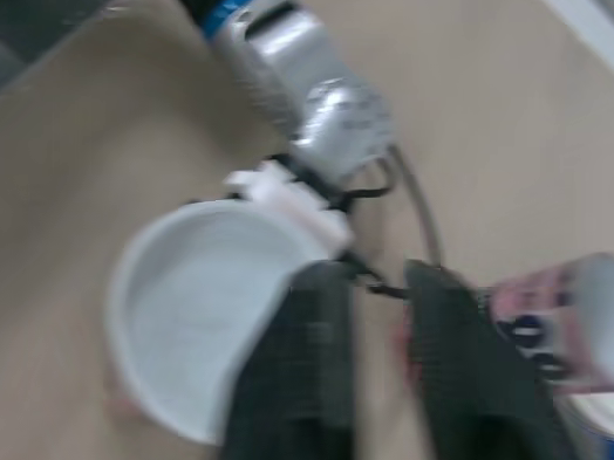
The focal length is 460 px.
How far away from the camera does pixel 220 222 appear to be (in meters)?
0.14

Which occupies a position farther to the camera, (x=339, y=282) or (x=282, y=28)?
(x=282, y=28)

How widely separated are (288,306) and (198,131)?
231 millimetres

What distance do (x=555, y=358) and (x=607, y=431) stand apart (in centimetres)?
17.5

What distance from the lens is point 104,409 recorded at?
0.722 ft

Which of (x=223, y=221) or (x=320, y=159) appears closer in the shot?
(x=223, y=221)

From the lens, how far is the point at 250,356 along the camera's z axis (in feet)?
0.23

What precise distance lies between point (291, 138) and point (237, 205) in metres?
0.14

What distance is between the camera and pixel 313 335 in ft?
0.22

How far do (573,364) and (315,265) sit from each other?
6.84 inches

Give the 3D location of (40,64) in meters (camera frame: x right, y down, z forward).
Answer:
(-0.145, -0.090, 0.256)

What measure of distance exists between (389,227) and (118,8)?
22.2 centimetres

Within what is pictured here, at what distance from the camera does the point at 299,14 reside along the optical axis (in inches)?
9.90

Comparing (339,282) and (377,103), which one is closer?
(339,282)

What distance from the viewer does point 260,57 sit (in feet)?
0.80

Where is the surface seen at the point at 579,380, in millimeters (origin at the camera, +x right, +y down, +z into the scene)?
(124, 69, 201)

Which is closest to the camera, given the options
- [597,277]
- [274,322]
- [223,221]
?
[274,322]

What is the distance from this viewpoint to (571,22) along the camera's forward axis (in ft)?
1.79

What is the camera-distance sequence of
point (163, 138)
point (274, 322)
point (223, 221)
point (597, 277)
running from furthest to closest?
point (163, 138) > point (597, 277) > point (223, 221) > point (274, 322)

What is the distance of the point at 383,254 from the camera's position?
0.31 metres

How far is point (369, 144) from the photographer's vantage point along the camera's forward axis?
25.1 cm

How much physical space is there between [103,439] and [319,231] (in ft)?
0.46

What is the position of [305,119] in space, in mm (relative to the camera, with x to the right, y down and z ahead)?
(-1, -59, 246)
